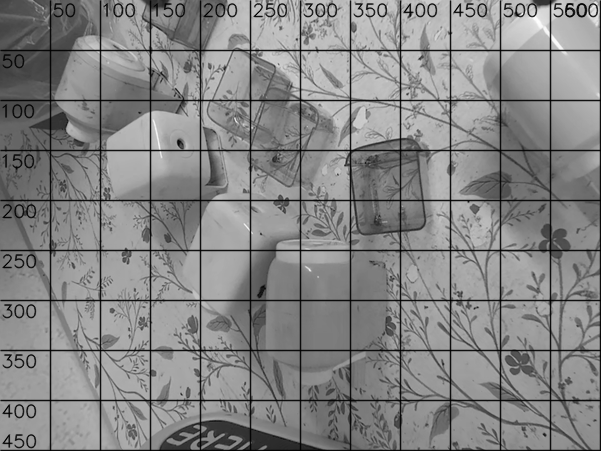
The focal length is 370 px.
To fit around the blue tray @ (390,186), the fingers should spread 57 mm.
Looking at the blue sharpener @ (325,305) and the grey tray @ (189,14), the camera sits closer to the blue sharpener.
